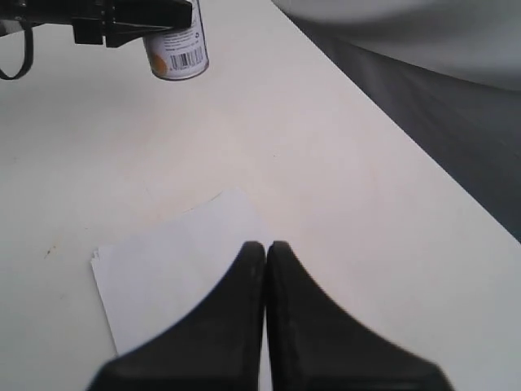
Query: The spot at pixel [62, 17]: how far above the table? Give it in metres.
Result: 0.247 m
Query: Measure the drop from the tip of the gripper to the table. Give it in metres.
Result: 0.372 m
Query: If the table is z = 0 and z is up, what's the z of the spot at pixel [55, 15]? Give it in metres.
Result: 0.249 m
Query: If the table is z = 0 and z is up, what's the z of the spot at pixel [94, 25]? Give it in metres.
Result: 0.235 m
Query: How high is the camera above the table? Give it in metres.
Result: 0.489 m
